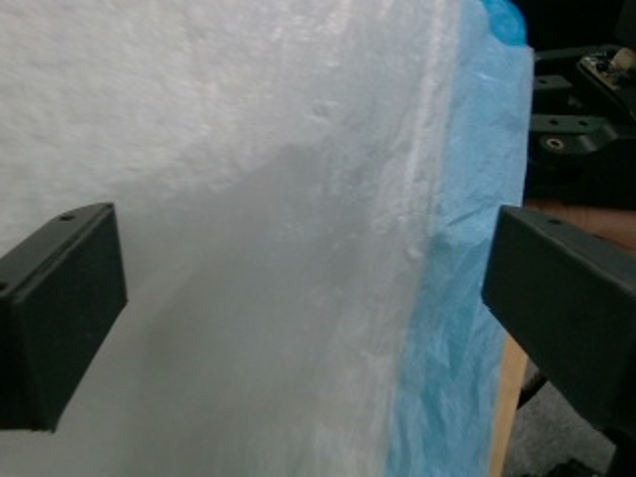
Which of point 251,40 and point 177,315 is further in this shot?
point 251,40

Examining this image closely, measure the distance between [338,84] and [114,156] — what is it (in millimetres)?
68

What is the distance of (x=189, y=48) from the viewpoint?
0.13m

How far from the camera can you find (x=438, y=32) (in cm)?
13.7

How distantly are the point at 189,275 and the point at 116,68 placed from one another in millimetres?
71

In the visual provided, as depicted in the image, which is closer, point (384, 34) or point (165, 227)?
point (165, 227)

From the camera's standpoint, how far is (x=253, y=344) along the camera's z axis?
0.343 ft

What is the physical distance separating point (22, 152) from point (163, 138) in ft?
0.15

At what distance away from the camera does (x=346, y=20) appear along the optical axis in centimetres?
13.5

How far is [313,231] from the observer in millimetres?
109

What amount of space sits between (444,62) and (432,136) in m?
0.03

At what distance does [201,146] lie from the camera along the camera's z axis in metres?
0.12

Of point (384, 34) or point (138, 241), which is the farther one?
point (384, 34)

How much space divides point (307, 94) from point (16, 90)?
0.09 metres

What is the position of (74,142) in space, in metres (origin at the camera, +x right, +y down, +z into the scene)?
(-0.072, -0.029, 0.121)

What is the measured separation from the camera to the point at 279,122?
0.12 m

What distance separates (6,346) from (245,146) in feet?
0.25

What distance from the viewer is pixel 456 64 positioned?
134 millimetres

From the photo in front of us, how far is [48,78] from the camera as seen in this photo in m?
0.13

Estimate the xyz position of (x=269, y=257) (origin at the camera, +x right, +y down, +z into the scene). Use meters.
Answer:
(-0.012, 0.005, 0.108)

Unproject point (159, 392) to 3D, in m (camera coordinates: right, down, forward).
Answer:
(-0.039, 0.038, 0.102)
